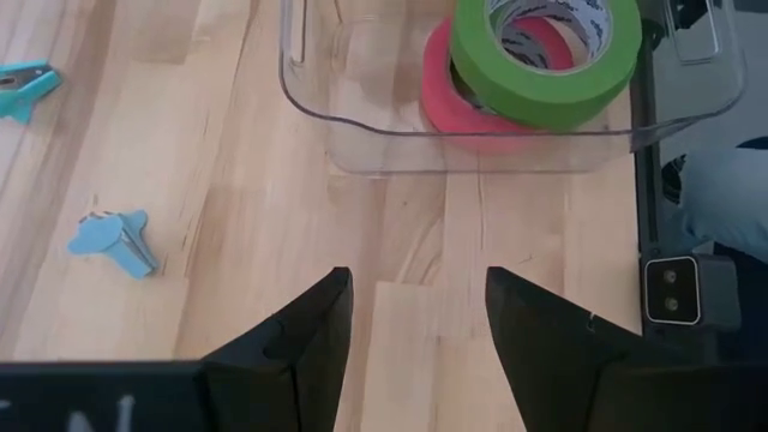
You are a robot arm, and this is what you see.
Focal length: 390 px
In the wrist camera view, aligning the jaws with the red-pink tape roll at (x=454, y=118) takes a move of 4.0 centimeters to the right and 2.7 centimeters up.
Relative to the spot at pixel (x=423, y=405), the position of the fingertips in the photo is higher.
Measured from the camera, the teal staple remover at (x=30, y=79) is 31.4 centimeters away.
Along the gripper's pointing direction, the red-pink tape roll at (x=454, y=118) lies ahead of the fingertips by 20.8 centimeters.
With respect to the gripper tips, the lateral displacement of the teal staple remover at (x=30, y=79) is 30.1 centimeters to the left.
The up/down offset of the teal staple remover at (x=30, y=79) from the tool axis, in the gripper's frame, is 5.6 centimeters up.
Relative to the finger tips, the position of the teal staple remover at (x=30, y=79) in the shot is higher.
